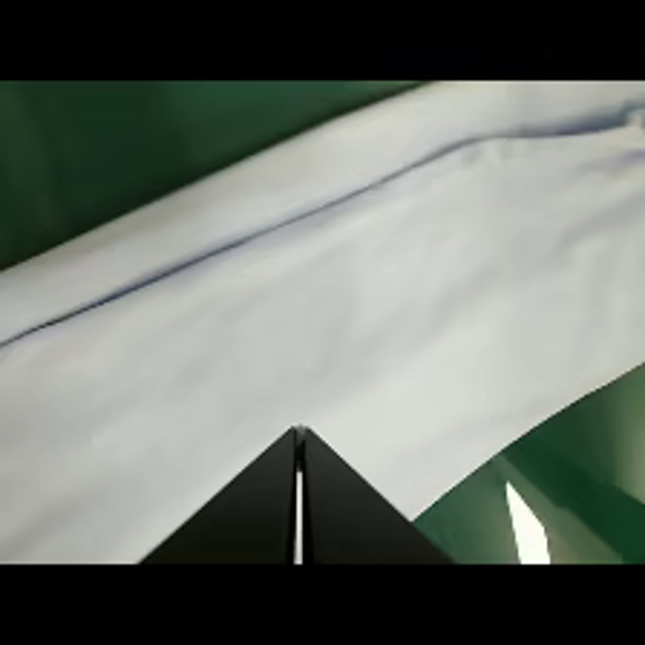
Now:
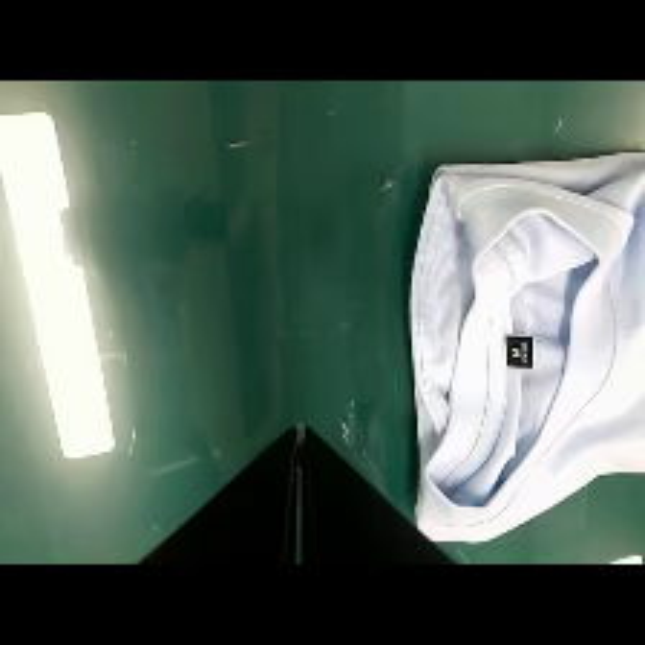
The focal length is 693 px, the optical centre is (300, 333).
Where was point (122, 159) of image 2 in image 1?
out of view
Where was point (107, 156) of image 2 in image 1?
out of view
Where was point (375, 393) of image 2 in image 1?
out of view
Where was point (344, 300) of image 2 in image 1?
out of view
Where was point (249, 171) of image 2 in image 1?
out of view
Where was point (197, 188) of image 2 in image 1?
out of view
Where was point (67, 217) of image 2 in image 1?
out of view
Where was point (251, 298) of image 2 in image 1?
out of view
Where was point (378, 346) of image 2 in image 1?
out of view
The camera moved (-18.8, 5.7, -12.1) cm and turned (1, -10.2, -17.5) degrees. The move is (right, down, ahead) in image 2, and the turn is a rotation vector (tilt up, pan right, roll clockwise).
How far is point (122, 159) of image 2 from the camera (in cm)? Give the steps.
In image 1: out of view, so can't triangulate
Estimated depth ≈ 31.4 cm
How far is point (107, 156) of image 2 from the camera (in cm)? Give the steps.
In image 1: out of view, so can't triangulate
Estimated depth ≈ 31.2 cm
